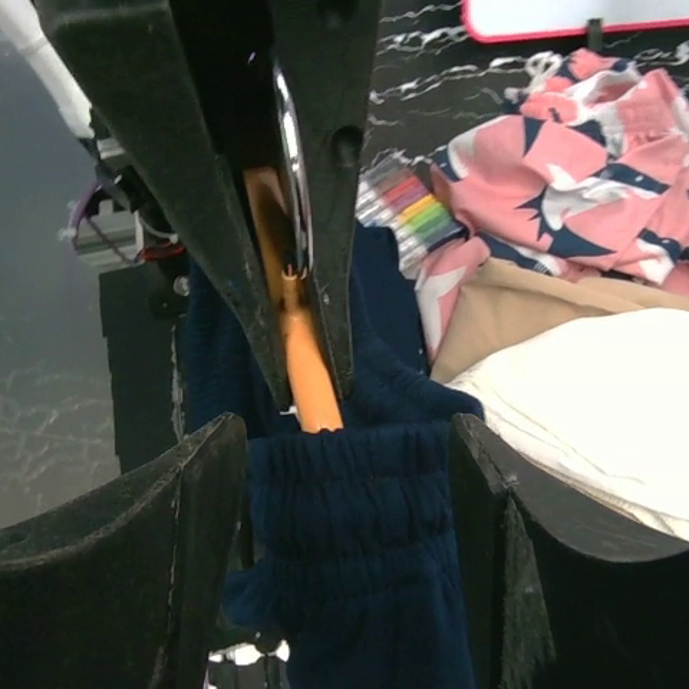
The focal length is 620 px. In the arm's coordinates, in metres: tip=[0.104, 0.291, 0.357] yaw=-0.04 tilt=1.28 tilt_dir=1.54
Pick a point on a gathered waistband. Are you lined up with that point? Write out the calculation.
Gathered waistband: at (356, 546)
Going straight down, the gripper lands at: (347, 437)
Gap right in the image ≈ 0.002 m
Gap up in the image ≈ -0.026 m
Image right, in the arm's axes = (cos(yaw), sin(yaw)) = (cos(-0.04), sin(-0.04)) = (0.999, -0.040)
Image up, in the arm's axes = (-sin(yaw), cos(yaw)) = (0.040, 0.999)
Move = gap right × image right + gap up × image up = 0.002 × (0.999, -0.040) + (-0.026) × (0.040, 0.999) = (0.001, -0.026) m
Target = tip + move = (0.104, 0.291) + (0.001, -0.026) = (0.105, 0.265) m
Distance to move = √(0.001² + (-0.026)²) = 0.026 m
Lined up (within 0.02 m)? 0.026 ≥ 0.02, so no
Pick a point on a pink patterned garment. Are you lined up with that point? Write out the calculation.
Pink patterned garment: at (586, 158)
Going straight down, the gripper lands at: (347, 437)
Gap right in the image ≈ 0.177 m
Gap up in the image ≈ 0.304 m
Image right, in the arm's axes = (cos(yaw), sin(yaw)) = (cos(-0.04), sin(-0.04)) = (0.999, -0.040)
Image up, in the arm's axes = (-sin(yaw), cos(yaw)) = (0.040, 0.999)
Move = gap right × image right + gap up × image up = 0.177 × (0.999, -0.040) + 0.304 × (0.040, 0.999) = (0.189, 0.297) m
Target = tip + move = (0.104, 0.291) + (0.189, 0.297) = (0.293, 0.588) m
Distance to move = √(0.189² + 0.297²) = 0.352 m
Lined up (within 0.02 m)? 0.352 ≥ 0.02, so no
